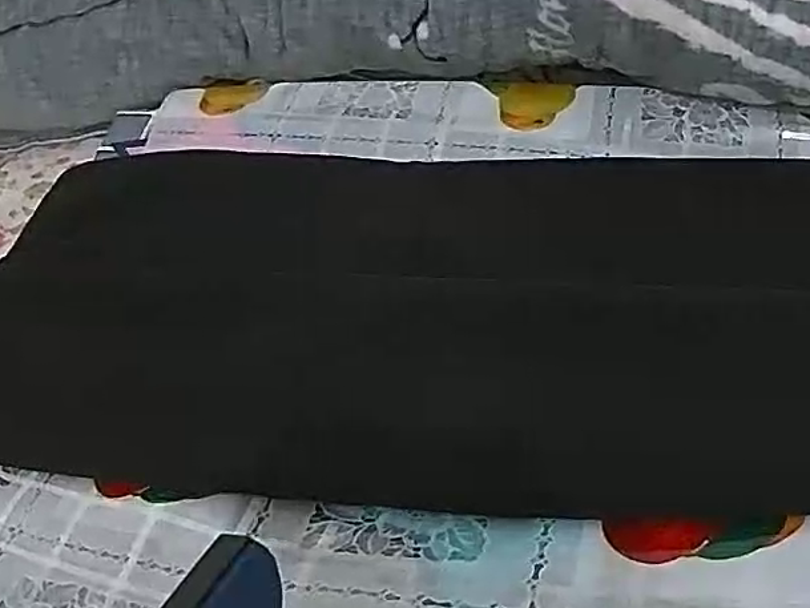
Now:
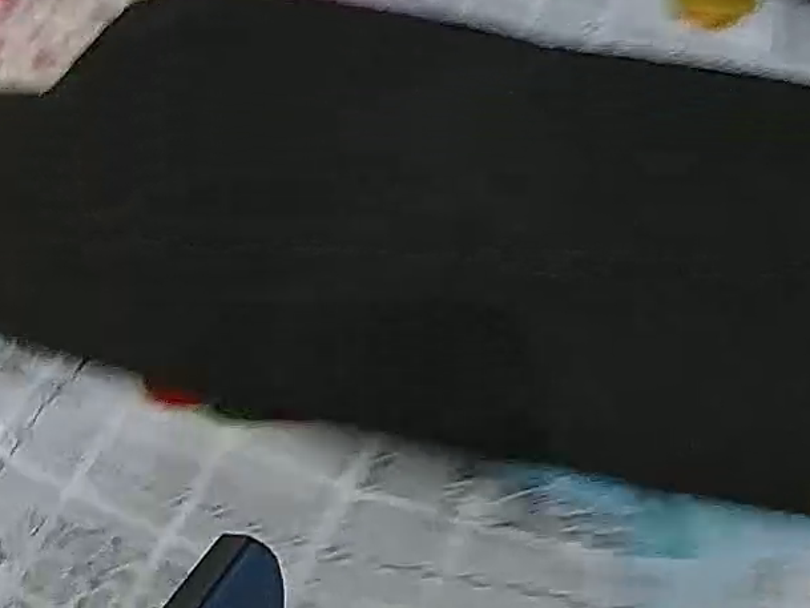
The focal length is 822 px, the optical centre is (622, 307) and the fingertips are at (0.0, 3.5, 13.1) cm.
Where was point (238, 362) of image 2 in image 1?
[175, 450]
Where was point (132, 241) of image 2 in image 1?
[77, 377]
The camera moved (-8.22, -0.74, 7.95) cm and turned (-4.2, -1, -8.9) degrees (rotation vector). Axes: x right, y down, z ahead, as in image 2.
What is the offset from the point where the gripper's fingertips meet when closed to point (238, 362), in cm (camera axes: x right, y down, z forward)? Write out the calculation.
Match in image 1: (175, 450)
Lens distortion: too large to triangulate
Depth by eye ≈ 24.3 cm
Right of the camera ≈ -12.3 cm
Down from the camera ≈ 1.8 cm
From the fingertips = (right, down, depth) - fingertips = (-12.3, 1.8, 24.3) - (0.0, 3.5, 13.1) = (-12.3, -1.7, 11.2) cm
Would the fingertips close on that exact spot? no
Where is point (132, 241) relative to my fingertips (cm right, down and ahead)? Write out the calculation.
Match in image 1: (77, 377)
Lens distortion: too large to triangulate
Depth by eye ≈ 26.3 cm
Right of the camera ≈ -18.0 cm
Down from the camera ≈ -2.4 cm
From the fingertips = (right, down, depth) - fingertips = (-18.0, -2.4, 26.3) - (0.0, 3.5, 13.1) = (-18.0, -5.9, 13.2) cm
Would the fingertips close on that exact spot? no
